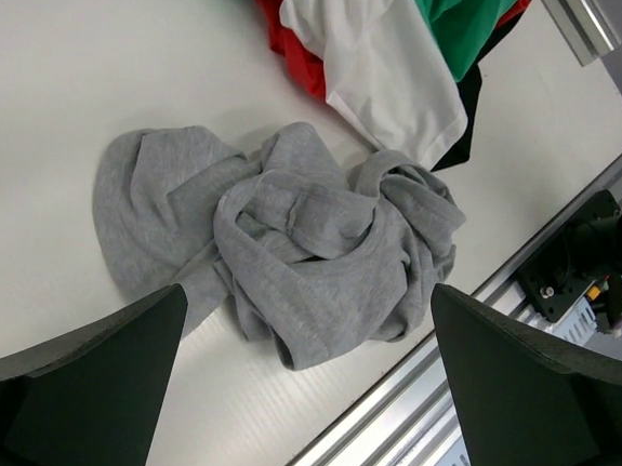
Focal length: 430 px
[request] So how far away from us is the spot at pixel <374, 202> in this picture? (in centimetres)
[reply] The camera is 31.0 cm from the spot at pixel <374, 202>.
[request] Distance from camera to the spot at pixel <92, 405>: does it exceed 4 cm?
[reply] yes
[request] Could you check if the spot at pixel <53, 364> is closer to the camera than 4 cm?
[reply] no
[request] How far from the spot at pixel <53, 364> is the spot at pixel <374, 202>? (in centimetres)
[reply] About 25.4 cm, straight-line.
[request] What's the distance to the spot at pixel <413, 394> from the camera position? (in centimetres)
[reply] It's roughly 37.7 cm from the lens.
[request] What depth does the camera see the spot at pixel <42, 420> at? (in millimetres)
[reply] The depth is 71 mm.
